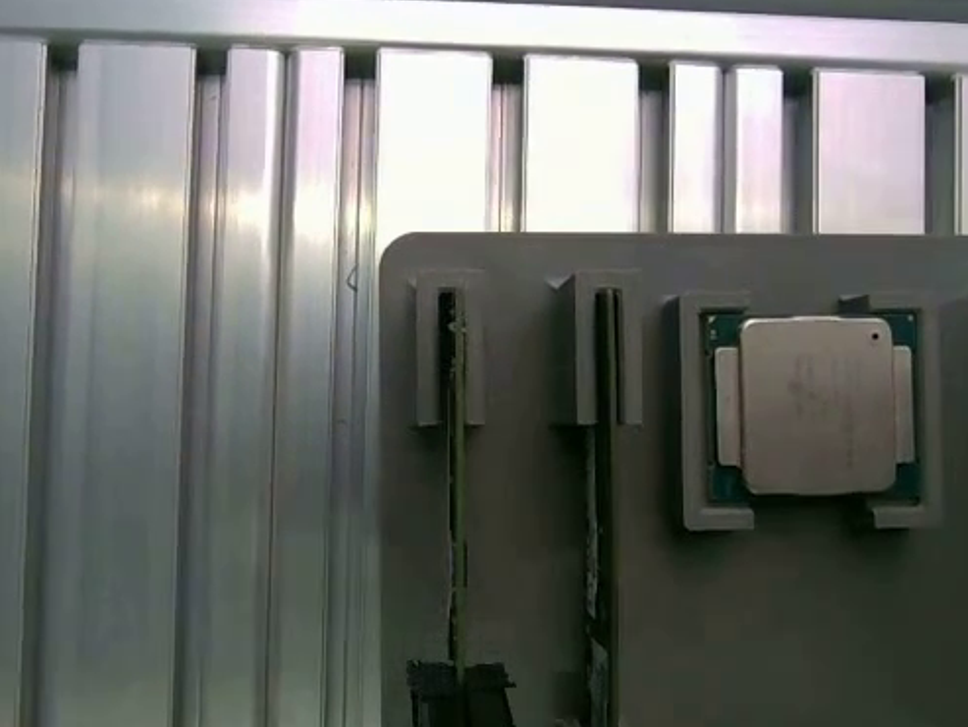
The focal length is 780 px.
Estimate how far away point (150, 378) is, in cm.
20.3
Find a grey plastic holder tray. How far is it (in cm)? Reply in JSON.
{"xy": [804, 643], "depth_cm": 19.7}
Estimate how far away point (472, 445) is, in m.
0.20
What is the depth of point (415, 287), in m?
0.20
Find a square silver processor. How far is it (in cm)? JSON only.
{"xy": [807, 399], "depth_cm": 18.5}
